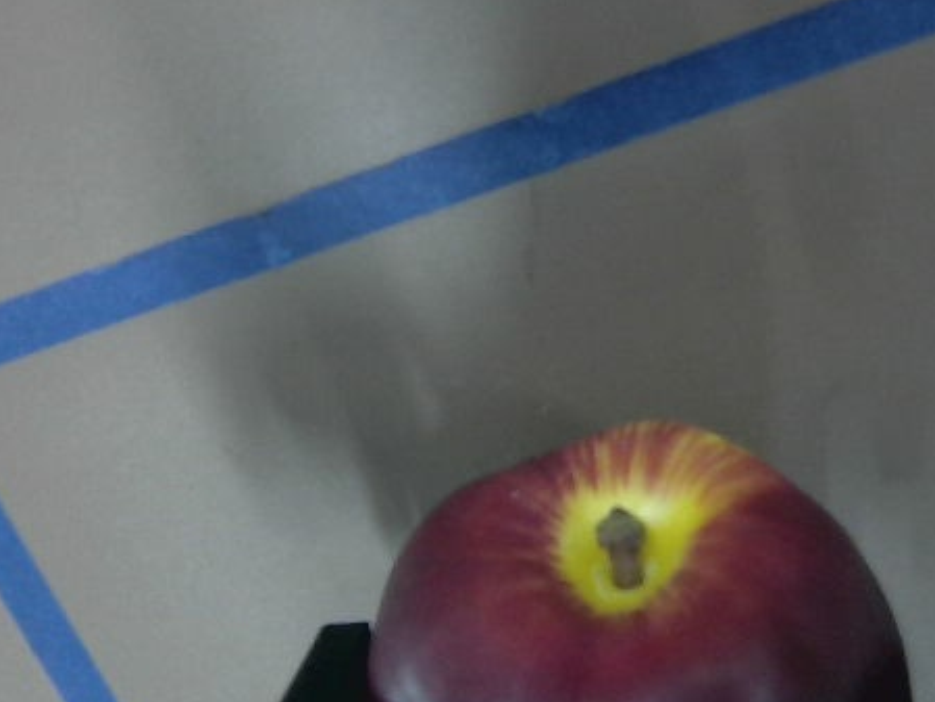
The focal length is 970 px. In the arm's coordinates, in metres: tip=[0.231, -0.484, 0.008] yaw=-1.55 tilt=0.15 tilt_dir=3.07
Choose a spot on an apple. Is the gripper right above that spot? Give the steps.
Apple: at (632, 611)
Going straight down, the gripper lands at: (657, 578)
Error right in the picture ≈ -0.005 m
Error up in the picture ≈ 0.024 m (measured in the arm's xy plane; from this camera angle, the point appears below the landing spot)
Picture right, in the arm's axes = (cos(yaw), sin(yaw)) = (cos(-1.55), sin(-1.55)) = (0.021, -1.000)
Picture up, in the arm's axes = (-sin(yaw), cos(yaw)) = (1.000, 0.021)
Move = error right × picture right + error up × picture up = -0.005 × (0.021, -1.000) + 0.024 × (1.000, 0.021) = (0.024, 0.006) m
New position = tip + move = (0.231, -0.484) + (0.024, 0.006) = (0.255, -0.478) m
Distance to move = √(0.024² + 0.006²) = 0.025 m
Lined up (within 0.02 m)? 0.025 ≥ 0.02, so no
